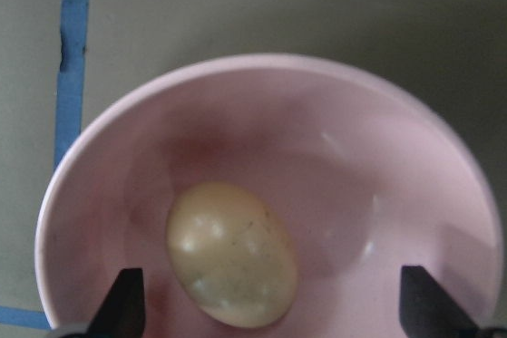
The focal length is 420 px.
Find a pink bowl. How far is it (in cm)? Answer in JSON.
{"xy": [375, 188], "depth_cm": 15.4}
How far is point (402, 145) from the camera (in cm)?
12.7
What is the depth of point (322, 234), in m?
0.171
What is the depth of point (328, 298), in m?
0.168
